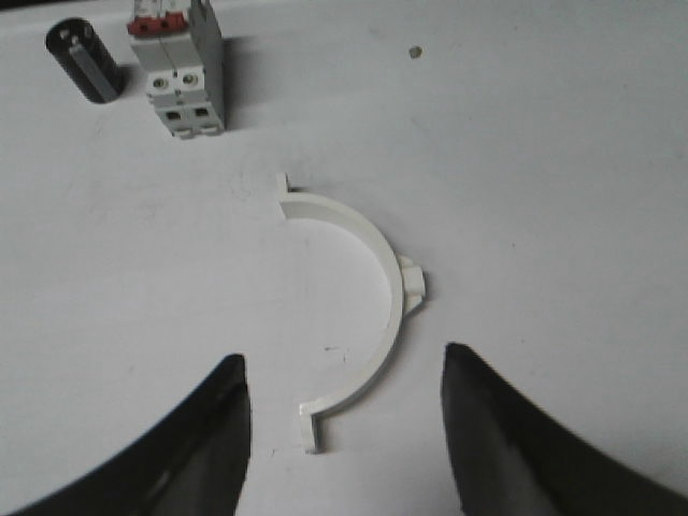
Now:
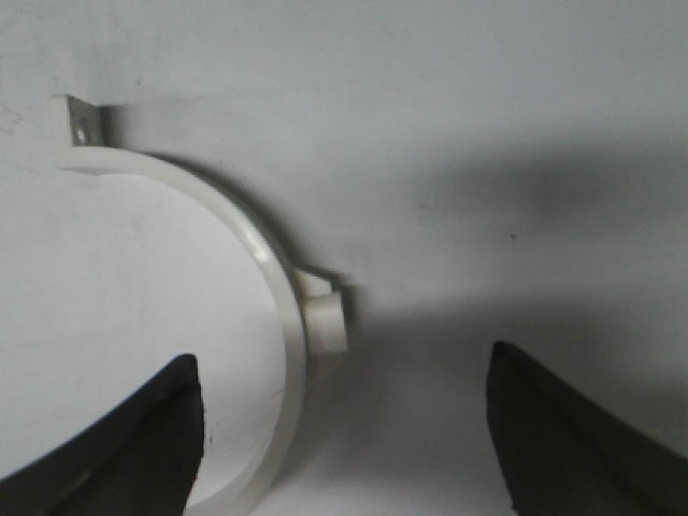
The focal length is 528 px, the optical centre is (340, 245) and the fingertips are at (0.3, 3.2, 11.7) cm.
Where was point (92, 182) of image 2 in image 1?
[285, 222]
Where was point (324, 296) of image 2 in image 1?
[412, 267]
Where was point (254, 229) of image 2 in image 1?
[377, 230]
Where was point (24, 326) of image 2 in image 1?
[241, 293]
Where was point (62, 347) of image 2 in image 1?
[261, 306]
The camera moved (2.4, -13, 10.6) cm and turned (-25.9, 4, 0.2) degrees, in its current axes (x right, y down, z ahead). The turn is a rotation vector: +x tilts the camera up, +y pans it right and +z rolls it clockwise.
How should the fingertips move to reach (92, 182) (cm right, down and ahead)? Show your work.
Match in image 1: (285, 222)
Lens distortion: small
With the camera's turn undone = (285, 222) rotated by (25.9, -4, -0.2) degrees = (236, -42)
Disparity in y = -42 - 182 = -224 px
Pixels from centre = -42 - 245 = -287 px
Depth = (focal length * move down - pixels from centre * move ahead) / disparity = (528 * (-13) - (-287) * 10.6) / (-224) = (-6864 - (-3042.2)) / (-224) = -3821.8 / (-224) = 17.1 cm
Right of the camera = (x - centre x) * depth / focal length = (92 - 340) * 17.1 / 528 = -8.0 cm
Down from the camera = (y - centre y) * depth / focal length = (182 - 245) * 17.1 / 528 = -2.0 cm
From the fingertips = (right, down, depth) - fingertips = (-8.0, -2.0, 17.1) - (0.3, 3.2, 11.7) = (-8.3, -5.2, 5.4) cm
Between the fingers? no
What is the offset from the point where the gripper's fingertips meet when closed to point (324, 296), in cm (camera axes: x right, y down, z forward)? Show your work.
Match in image 1: (412, 267)
Lens distortion: small
With the camera's turn undone = (412, 267) rotated by (25.9, -4, -0.2) degrees = (378, 16)
Disparity in y = 16 - 296 = -280 px
Pixels from centre = 16 - 245 = -229 px
Depth = (focal length * move down - pixels from centre * move ahead) / disparity = (528 * (-13) - (-229) * 10.6) / (-280) = (-6864 - (-2427.4)) / (-280) = -4436.6 / (-280) = 15.8 cm
Right of the camera = (x - centre x) * depth / focal length = (324 - 340) * 15.8 / 528 = -0.5 cm
Down from the camera = (y - centre y) * depth / focal length = (296 - 245) * 15.8 / 528 = 1.5 cm
From the fingertips = (right, down, depth) - fingertips = (-0.5, 1.5, 15.8) - (0.3, 3.2, 11.7) = (-0.8, -1.7, 4.1) cm
Between the fingers? no
